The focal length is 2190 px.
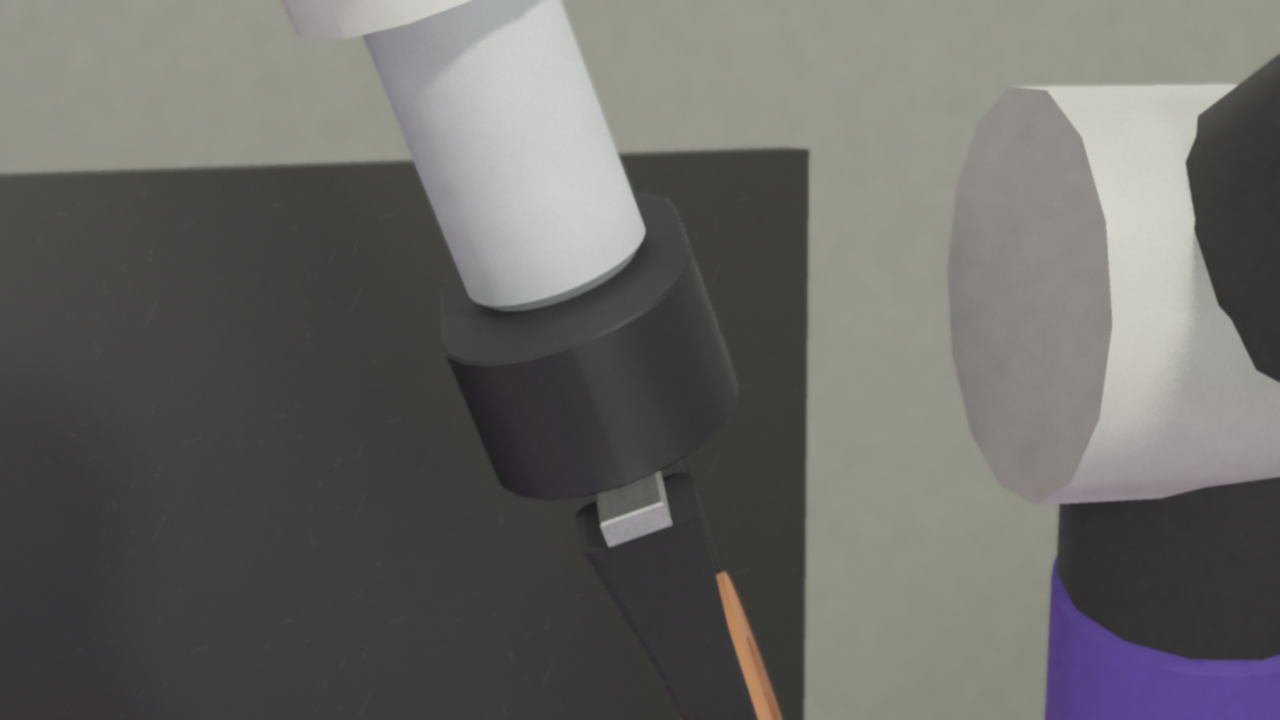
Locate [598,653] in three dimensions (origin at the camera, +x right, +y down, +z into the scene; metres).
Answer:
(-0.018, 0.130, 0.970)

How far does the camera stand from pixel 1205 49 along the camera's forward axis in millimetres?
3576

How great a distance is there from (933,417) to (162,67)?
1321mm

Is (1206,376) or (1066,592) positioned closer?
(1206,376)

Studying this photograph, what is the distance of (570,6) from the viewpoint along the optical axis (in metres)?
3.18

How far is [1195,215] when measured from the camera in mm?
400

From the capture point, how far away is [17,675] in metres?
0.84

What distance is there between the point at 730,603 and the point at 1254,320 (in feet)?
0.53

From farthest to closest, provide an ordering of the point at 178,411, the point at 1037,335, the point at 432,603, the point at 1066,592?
the point at 432,603 > the point at 178,411 > the point at 1066,592 > the point at 1037,335

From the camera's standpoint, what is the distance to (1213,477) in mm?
424

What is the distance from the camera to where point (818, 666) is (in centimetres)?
348.1

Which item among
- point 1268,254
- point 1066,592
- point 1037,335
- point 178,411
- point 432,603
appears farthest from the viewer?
point 432,603

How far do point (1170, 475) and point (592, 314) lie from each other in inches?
4.79

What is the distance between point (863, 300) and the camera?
3419 mm

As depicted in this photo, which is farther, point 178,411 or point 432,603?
point 432,603

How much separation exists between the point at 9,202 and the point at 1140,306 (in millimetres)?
536

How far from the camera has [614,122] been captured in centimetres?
323.2

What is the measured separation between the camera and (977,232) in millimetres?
457

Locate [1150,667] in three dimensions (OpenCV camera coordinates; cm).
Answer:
(10.6, 6.4, 45.6)

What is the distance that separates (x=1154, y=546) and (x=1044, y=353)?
5.1 centimetres

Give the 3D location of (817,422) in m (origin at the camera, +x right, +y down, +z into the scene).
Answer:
(0.277, 0.098, 3.420)

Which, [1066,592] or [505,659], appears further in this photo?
[505,659]

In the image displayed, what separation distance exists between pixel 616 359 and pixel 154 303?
1.453ft
